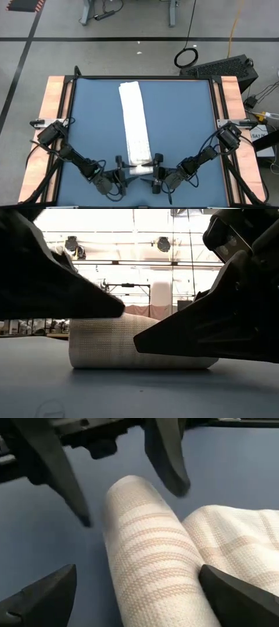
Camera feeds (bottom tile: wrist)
Prompt: How big is the gap between the gripper tips and the roll at pixel (152, 568)? Roughly is fine.
Response: 13mm

